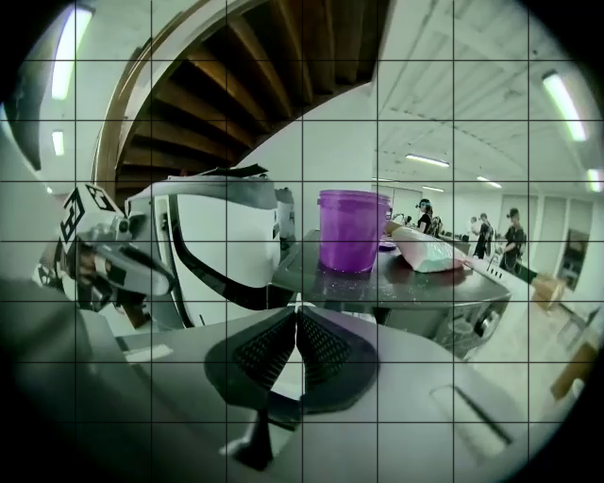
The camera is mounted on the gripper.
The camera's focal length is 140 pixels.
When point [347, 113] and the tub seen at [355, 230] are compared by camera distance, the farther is point [347, 113].
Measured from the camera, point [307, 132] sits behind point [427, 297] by 117 centimetres.
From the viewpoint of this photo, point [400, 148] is 271 centimetres away.
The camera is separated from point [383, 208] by 25 centimetres.
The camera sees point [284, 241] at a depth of 118 centimetres.
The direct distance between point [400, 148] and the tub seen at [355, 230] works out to 400 centimetres.
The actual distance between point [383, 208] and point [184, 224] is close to 53 centimetres.
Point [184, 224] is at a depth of 37 centimetres.
